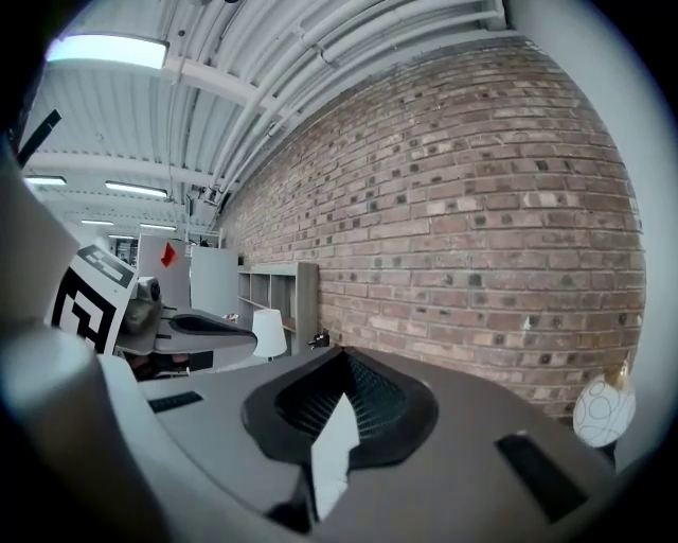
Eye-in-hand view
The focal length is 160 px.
[request] Work out how much farther point (209, 235) lies from the camera than point (413, 325) does. A rough figure will do. Tell me briefly.
[reply] Point (209, 235) sits 168 centimetres further back.
[request] From this vantage point, how far off is point (435, 362)? A rough figure will do. Tell me briefly.
[reply] About 45 centimetres.
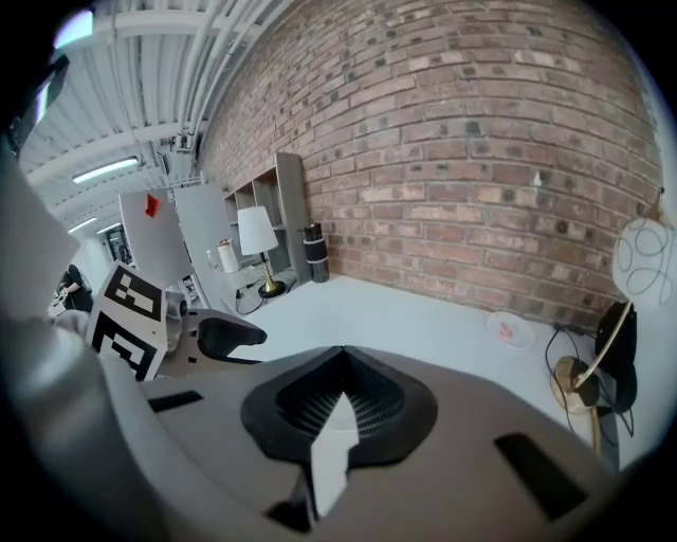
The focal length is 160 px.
[request] Work out how much farther point (333, 122) lies from the camera than point (262, 356) does. A rough figure will do. Tell me briefly.
[reply] Point (333, 122) sits 12 centimetres further back.
[request] From this vantage point, how far off is point (312, 182)? A rough figure will do. Tell me briefly.
[reply] About 66 centimetres.
